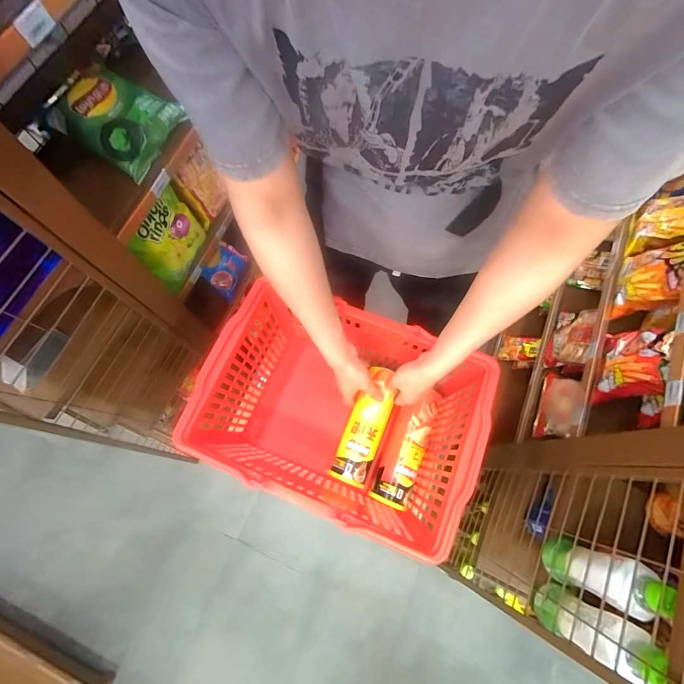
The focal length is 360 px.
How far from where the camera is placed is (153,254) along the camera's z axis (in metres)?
0.73

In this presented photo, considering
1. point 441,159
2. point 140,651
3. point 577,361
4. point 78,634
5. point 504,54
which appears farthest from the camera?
point 78,634

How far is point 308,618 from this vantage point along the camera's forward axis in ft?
4.09

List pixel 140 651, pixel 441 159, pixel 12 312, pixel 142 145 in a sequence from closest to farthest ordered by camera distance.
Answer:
pixel 441 159
pixel 12 312
pixel 142 145
pixel 140 651

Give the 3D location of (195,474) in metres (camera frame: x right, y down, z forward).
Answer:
(-0.557, 0.501, 1.351)

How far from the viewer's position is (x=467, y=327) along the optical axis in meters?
0.46

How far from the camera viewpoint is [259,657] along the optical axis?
1223 millimetres

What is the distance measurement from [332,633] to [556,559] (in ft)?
3.40

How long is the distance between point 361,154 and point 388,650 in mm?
1523

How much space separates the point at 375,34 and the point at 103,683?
1.76m

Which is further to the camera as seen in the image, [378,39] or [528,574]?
[528,574]

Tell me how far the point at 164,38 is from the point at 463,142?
0.771 feet

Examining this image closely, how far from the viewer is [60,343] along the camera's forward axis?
0.52m

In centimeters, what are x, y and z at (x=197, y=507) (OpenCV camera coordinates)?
(-53.6, 61.3, 131.8)

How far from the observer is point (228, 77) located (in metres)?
0.26

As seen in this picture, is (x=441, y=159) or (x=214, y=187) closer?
(x=441, y=159)

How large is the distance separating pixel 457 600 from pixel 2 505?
1826 mm

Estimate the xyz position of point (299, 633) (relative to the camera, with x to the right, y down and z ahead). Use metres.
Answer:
(-0.148, 1.007, 1.232)

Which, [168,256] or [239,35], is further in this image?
[168,256]

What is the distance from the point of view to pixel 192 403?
0.52 m

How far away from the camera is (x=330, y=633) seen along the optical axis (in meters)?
1.24

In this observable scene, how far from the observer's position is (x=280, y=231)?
407 millimetres

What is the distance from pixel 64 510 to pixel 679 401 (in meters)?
2.00
